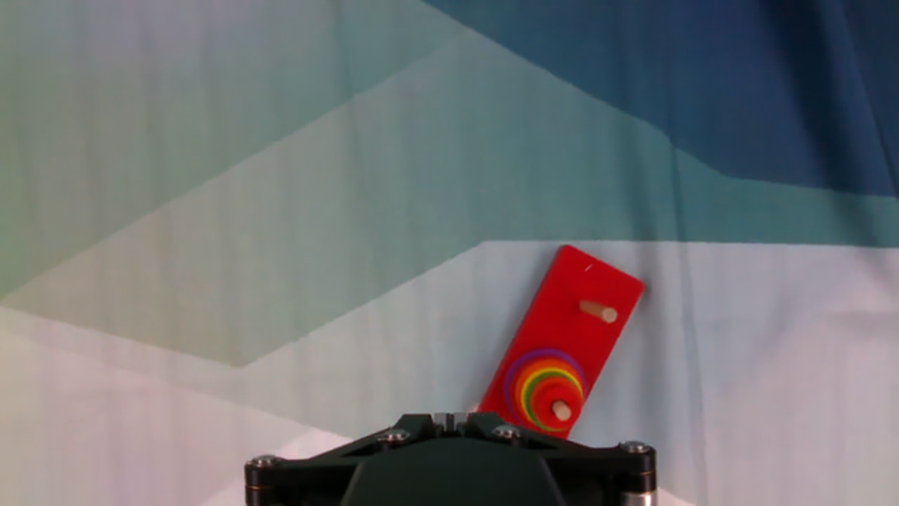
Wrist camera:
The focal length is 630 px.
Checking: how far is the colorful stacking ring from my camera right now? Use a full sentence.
From the viewpoint of this photo, the colorful stacking ring is 36.4 centimeters away.
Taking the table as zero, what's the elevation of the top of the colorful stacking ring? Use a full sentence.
Measured up from the table, the highest point of the colorful stacking ring is at 6.7 centimeters.
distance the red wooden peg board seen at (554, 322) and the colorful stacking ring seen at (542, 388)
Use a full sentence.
distance from the red wooden peg board seen at (554, 322) to the colorful stacking ring seen at (542, 388) is roughly 5.2 centimeters
